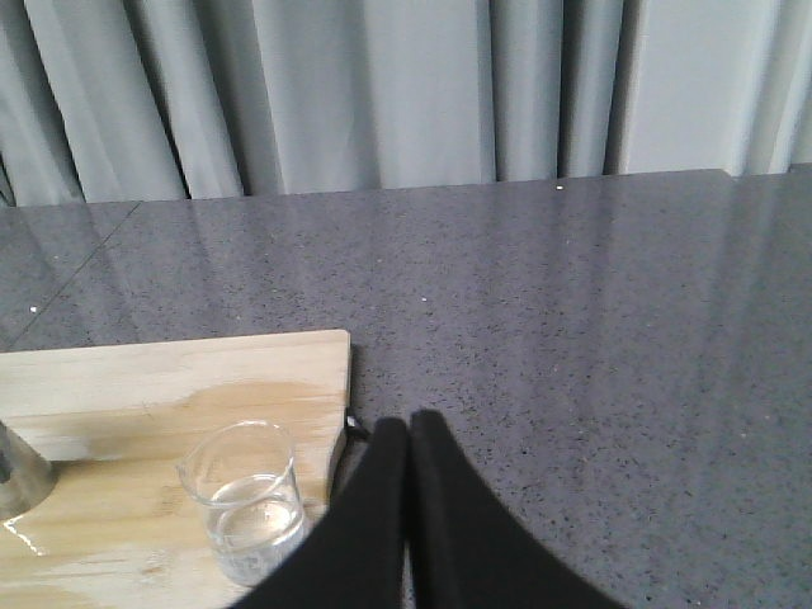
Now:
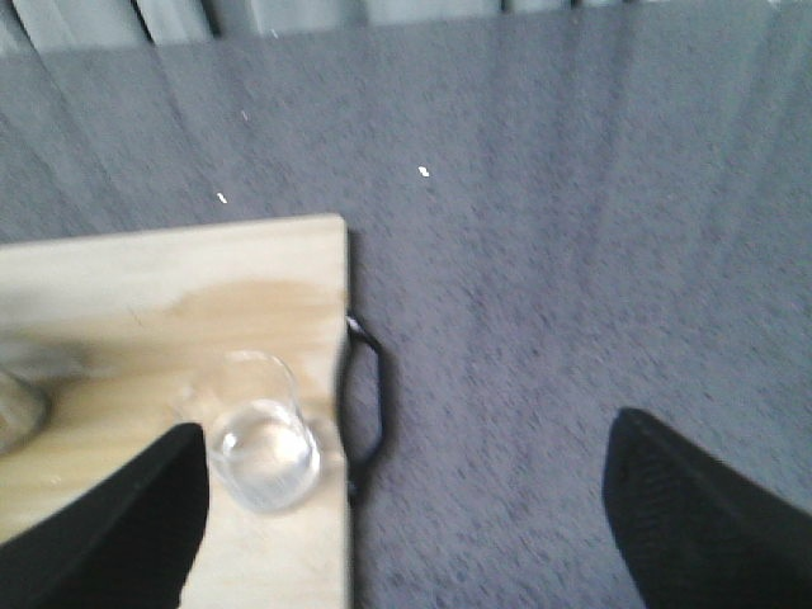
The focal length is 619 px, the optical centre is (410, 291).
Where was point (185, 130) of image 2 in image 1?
[212, 263]
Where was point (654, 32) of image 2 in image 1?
[629, 198]
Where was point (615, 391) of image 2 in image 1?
[601, 488]
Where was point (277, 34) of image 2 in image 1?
[300, 193]
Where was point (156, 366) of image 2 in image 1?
[161, 452]
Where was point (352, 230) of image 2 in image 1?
[355, 345]
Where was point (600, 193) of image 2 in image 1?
[584, 320]
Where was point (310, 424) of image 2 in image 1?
[304, 505]
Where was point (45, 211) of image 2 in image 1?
[74, 325]
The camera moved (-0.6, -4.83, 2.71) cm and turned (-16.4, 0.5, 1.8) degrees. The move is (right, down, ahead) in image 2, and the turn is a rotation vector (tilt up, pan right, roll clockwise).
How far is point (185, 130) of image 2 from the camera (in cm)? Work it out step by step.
In image 1: (212, 263)
Lens distortion: small
With the camera's turn undone = (212, 263) rotated by (16.4, -0.5, -1.8) degrees = (191, 85)
Shift in y = 85 - 130 = -45 px
Pixels from centre = 85 - 291 = -206 px
Depth = (focal length · move down - pixels from centre · move ahead) / shift = (619 · (-4.83) - (-206) · 2.71) / (-45) = (-2989.77 - (-558.26)) / (-45) = -2431.51 / (-45) = 54.0 cm
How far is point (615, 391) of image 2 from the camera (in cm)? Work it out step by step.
In image 1: (601, 488)
Lens distortion: small
With the camera's turn undone = (601, 488) rotated by (16.4, -0.5, -1.8) degrees = (590, 299)
Shift in y = 299 - 391 = -92 px
Pixels from centre = 299 - 291 = 8 px
Depth = (focal length · move down - pixels from centre · move ahead) / shift = (619 · (-4.83) - 8 · 2.71) / (-92) = (-2989.77 - 21.68) / (-92) = -3011.45 / (-92) = 32.7 cm
